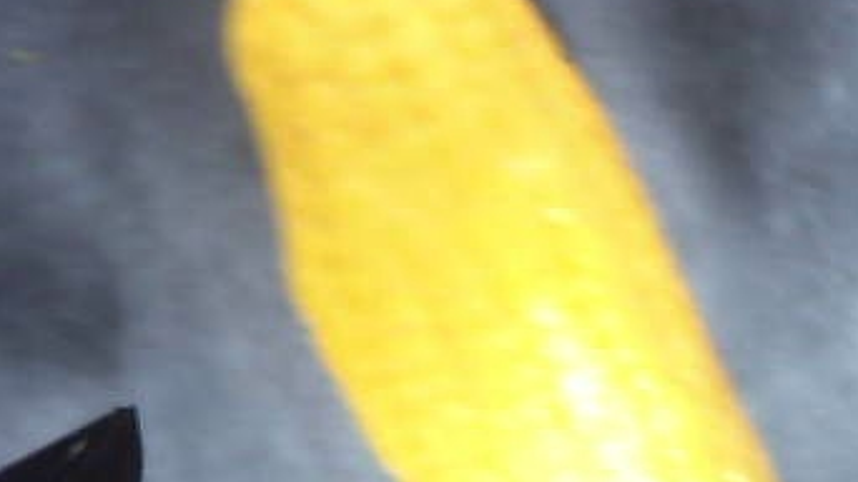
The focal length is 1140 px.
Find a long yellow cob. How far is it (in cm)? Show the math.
Pixel: (535, 410)
Edges: (379, 456), (693, 299)
Span in pixels = √((693 - 379)² + (456 - 299)²) = 351 px
Physical span ≈ 4.2 cm
Depth = focal length · physical span / span in pixels = 1140 · 4.2 / 351 = 13.6 cm
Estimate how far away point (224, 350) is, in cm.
15.2
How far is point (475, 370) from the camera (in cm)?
12.5
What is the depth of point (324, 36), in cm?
12.5
